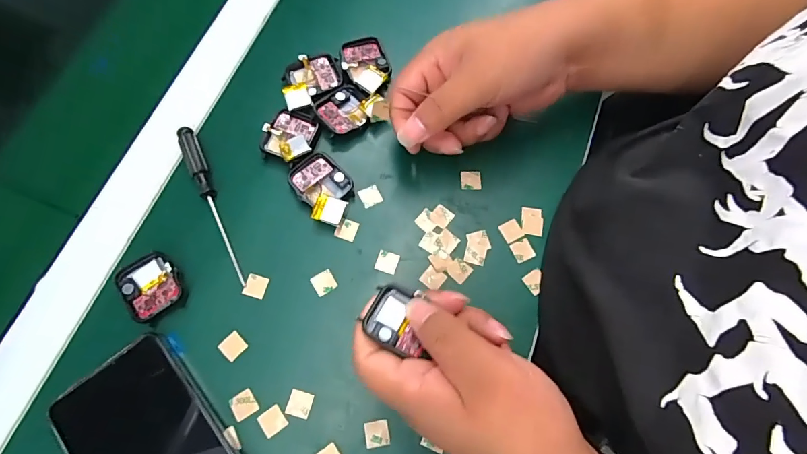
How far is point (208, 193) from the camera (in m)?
0.308
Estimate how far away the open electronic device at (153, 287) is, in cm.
29.6
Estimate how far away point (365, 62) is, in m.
0.345
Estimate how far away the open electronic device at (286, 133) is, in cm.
32.9
